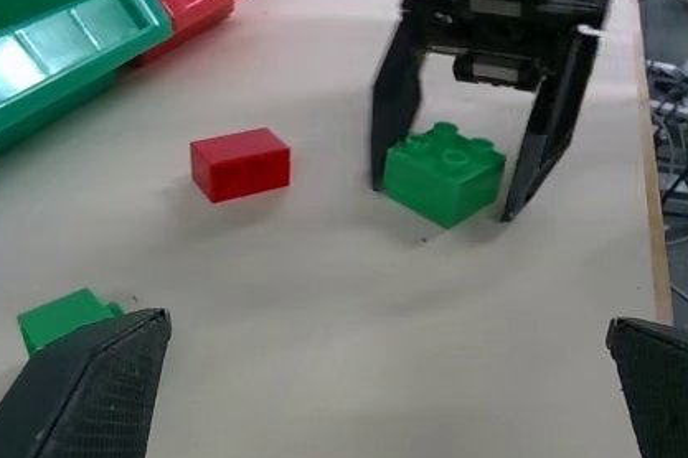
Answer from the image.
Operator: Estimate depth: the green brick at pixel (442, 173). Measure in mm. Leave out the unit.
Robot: 224
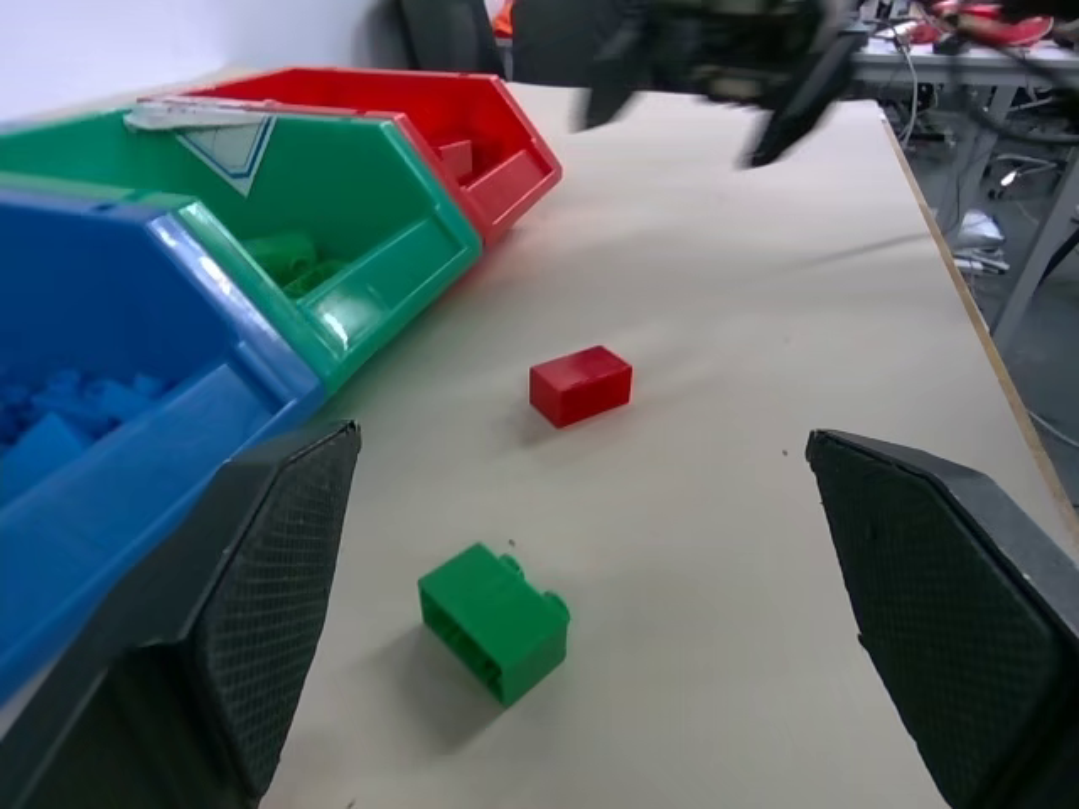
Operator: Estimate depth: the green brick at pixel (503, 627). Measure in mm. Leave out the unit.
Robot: 144
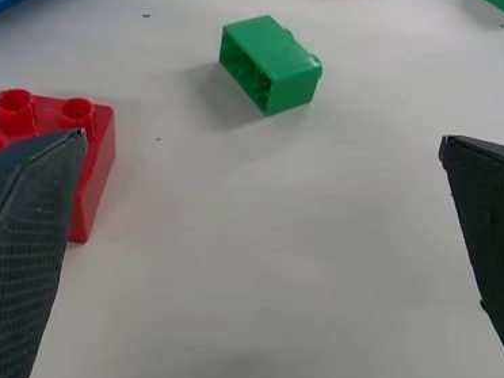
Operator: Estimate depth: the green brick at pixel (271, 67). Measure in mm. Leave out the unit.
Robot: 164
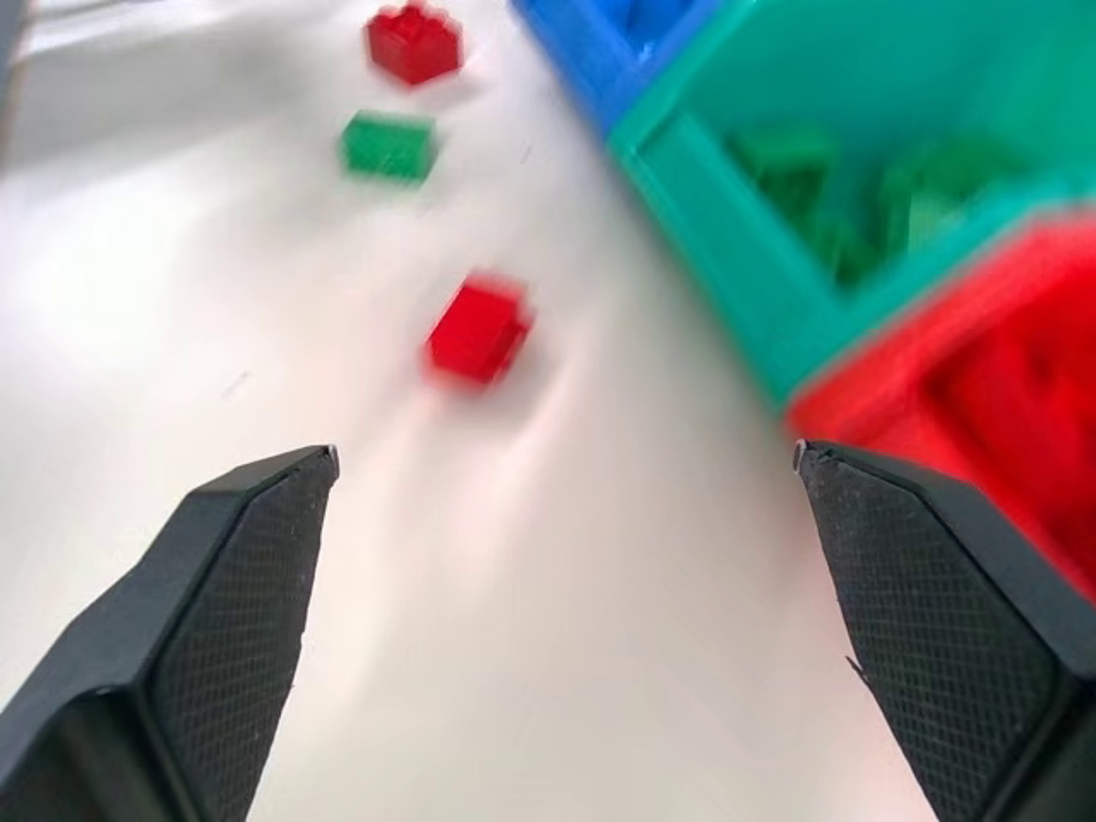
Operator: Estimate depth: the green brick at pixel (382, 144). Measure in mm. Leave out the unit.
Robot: 254
